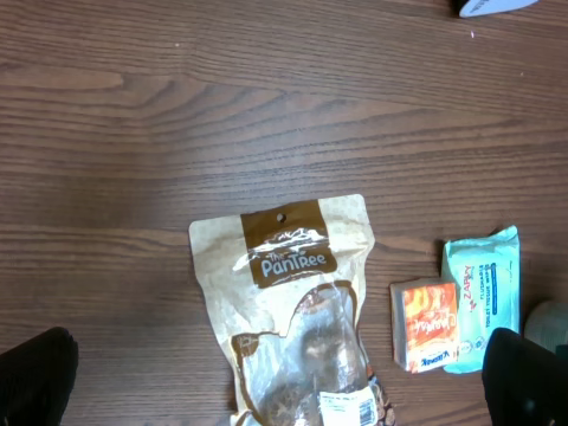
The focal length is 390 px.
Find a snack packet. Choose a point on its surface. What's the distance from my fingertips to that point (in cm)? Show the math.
Where the fingertips would meet: pixel (269, 349), depth ≈ 9.5 cm
Snack packet: pixel (278, 256), depth ≈ 30.9 cm
Ahead = object depth − fingertip depth = 30.9 − 9.5 = 21.4 cm
Right of the fingertips ≈ 0.5 cm
Down from the fingertips ≈ 0.0 cm
Straight-line distance = √(ahead² + right² + down²) = √(21.4² + 0.5² + 0.0²) = 21.4 cm
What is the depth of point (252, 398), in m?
0.32
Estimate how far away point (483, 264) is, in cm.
34.6
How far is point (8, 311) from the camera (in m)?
0.29
